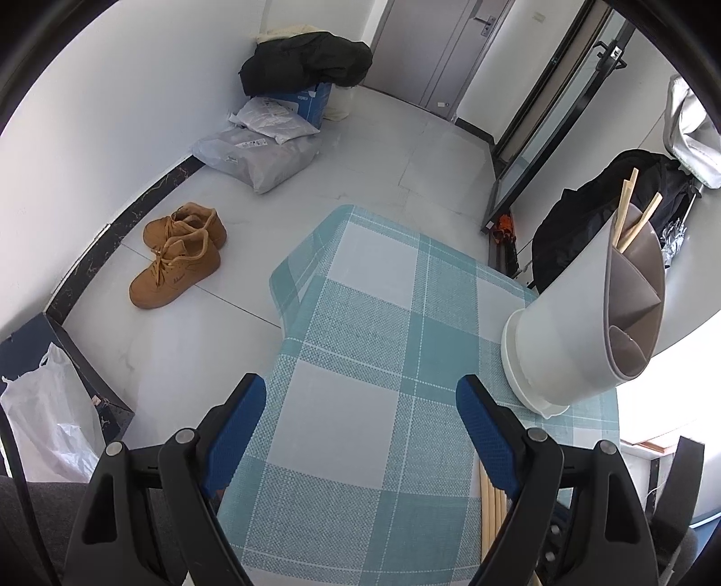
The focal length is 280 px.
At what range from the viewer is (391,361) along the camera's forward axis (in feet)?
0.649

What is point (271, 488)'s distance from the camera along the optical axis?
13.1cm

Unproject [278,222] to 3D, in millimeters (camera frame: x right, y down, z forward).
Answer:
(-244, -253, 781)

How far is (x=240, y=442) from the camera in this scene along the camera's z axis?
80 mm

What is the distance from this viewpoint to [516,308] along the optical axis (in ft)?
0.897

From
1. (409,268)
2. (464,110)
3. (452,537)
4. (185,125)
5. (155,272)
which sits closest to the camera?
(452,537)

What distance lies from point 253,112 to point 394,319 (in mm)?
1027

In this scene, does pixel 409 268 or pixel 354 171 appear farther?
pixel 354 171

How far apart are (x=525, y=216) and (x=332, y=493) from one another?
1.182 meters

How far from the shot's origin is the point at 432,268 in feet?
0.851

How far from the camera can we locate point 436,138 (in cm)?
151.1

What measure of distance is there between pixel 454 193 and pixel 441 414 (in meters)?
1.224

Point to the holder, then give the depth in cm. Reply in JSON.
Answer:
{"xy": [581, 312], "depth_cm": 14.4}

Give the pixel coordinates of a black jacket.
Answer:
(306, 59)

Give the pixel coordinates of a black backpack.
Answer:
[598, 212]

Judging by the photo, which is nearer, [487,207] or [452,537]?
[452,537]

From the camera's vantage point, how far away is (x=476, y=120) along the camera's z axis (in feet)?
5.782

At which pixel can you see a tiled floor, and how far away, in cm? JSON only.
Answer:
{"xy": [189, 342], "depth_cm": 54.2}

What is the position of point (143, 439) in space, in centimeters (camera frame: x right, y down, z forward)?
(-45.8, 27.9, 40.6)

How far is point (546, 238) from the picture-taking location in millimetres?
553

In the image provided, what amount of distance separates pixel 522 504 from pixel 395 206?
1.028 metres
